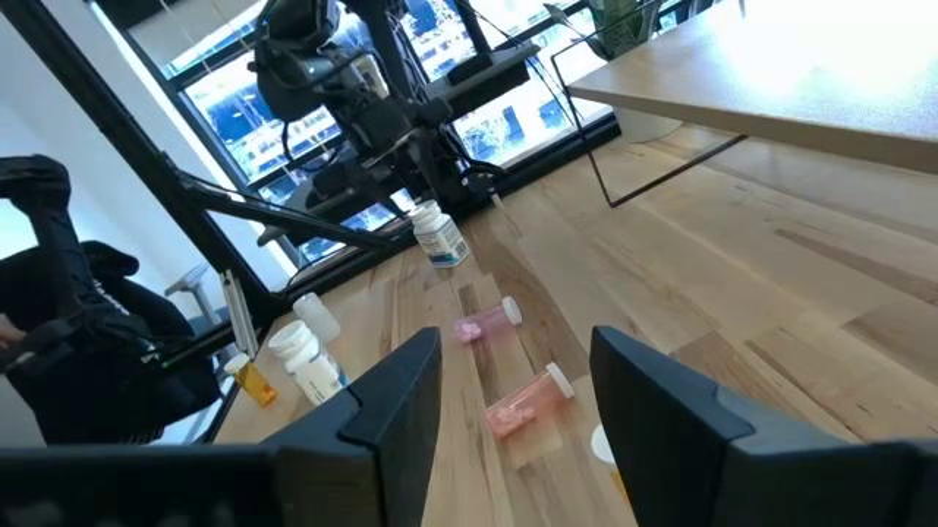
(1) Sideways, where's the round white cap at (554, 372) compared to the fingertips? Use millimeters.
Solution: right: 42
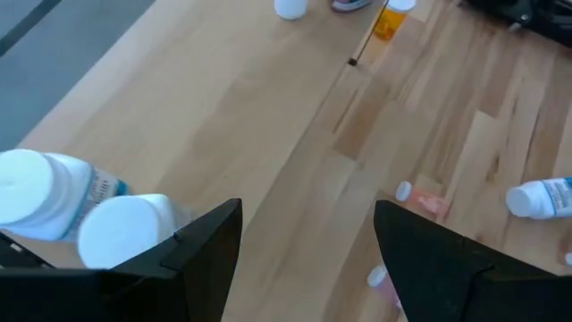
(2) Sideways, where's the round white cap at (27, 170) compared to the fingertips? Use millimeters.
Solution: left: 144
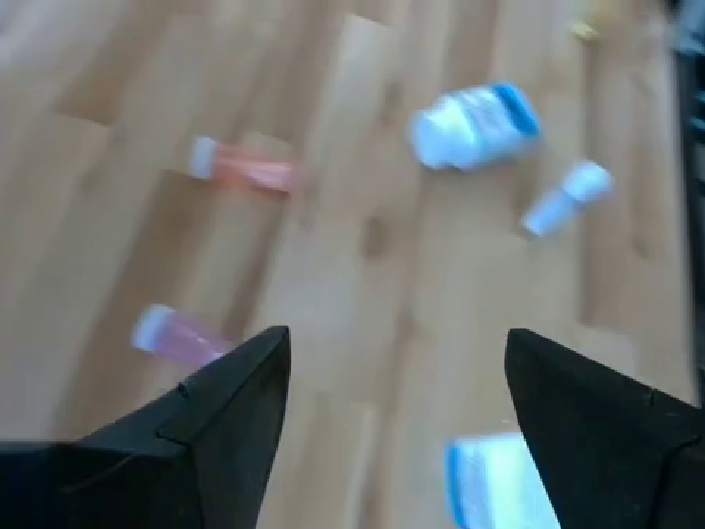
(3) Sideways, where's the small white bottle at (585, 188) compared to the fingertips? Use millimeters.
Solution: right: 132
